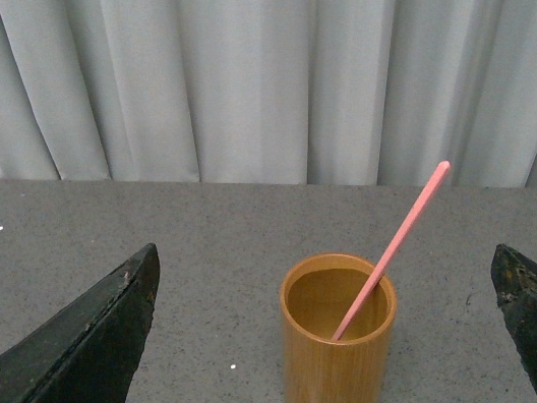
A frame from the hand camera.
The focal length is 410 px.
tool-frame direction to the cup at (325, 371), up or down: down
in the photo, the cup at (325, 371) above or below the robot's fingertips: below
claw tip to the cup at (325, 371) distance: 8.3 inches
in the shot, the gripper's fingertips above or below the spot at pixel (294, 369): above
